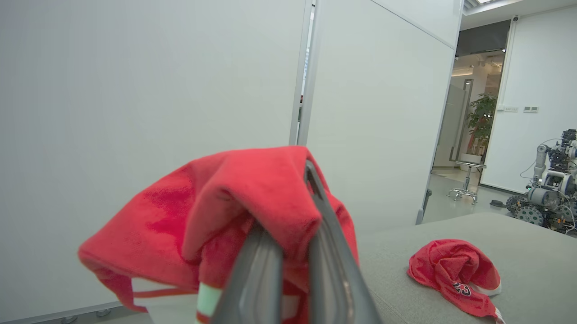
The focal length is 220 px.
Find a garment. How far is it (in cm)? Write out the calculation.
Position in the image: (451, 267)
Edges: (450, 301), (482, 252)
Apparent size = √((482 - 450)² + (301 - 252)²) = 59 px
Physical size ≈ 12.0 cm
Distance = focal length × physical size / apparent size = 220 × 12.0 / 59 = 44.7 cm
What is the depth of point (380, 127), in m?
1.073
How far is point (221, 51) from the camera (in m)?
0.665
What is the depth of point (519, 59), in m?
2.846
